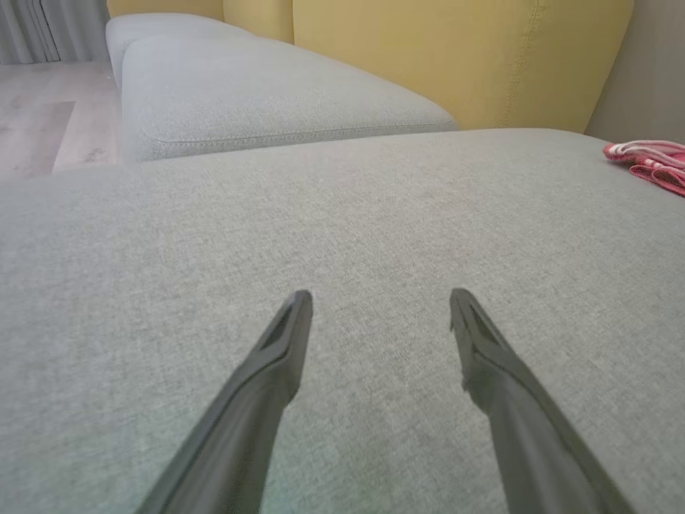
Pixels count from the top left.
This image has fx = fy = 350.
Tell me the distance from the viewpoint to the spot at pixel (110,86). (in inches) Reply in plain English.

In camera coordinates, the spot at pixel (110,86) has a depth of 82.1 inches.

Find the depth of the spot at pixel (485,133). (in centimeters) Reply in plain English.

The spot at pixel (485,133) appears at a camera distance of 43.6 centimeters.

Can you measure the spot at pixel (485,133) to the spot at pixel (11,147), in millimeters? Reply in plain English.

The direct distance between the spot at pixel (485,133) and the spot at pixel (11,147) works out to 1631 millimeters.

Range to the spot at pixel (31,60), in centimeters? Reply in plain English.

The spot at pixel (31,60) sits 268.8 centimeters from the camera.

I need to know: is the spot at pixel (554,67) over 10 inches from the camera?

yep

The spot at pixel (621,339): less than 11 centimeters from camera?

nope

